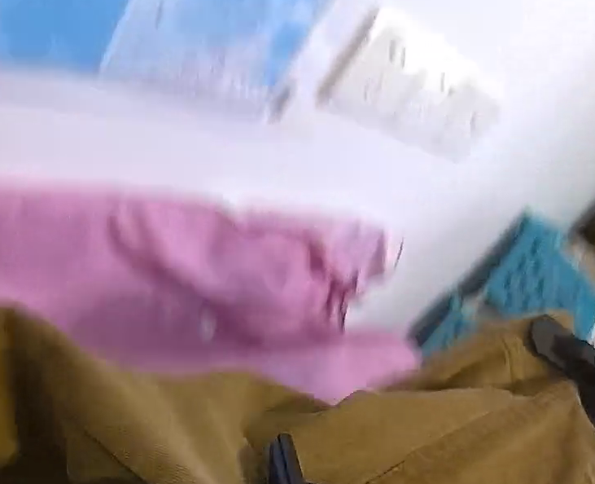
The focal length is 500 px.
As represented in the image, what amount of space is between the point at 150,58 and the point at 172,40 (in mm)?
16

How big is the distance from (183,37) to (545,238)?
2.126 feet

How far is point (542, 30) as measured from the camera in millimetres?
417

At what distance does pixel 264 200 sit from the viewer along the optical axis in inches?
16.41

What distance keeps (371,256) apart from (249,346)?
0.171m

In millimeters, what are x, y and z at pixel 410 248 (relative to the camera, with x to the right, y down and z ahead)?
(142, 5, 624)

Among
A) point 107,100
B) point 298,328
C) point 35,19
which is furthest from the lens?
point 298,328

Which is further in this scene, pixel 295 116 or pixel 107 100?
pixel 295 116

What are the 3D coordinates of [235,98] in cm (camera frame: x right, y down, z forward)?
(-3.8, -9.5, 32.1)

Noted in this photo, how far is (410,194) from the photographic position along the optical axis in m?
0.527

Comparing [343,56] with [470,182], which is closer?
[343,56]

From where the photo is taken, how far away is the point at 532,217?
74.2 cm

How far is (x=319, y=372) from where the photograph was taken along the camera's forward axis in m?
0.453

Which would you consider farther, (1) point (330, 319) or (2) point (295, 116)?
(1) point (330, 319)

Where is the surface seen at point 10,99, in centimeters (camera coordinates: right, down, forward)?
(-15.1, -8.4, 23.5)

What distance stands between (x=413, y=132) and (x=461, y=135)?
74 mm

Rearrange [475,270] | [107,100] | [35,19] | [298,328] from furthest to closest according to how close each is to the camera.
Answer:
[475,270] > [298,328] > [107,100] > [35,19]

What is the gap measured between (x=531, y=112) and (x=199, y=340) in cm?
43.9

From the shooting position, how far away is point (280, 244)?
0.439 meters

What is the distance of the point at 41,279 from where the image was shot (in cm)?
30.8

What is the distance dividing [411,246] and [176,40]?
431mm

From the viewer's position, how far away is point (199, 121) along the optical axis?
0.321 meters

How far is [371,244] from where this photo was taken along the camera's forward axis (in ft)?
1.770
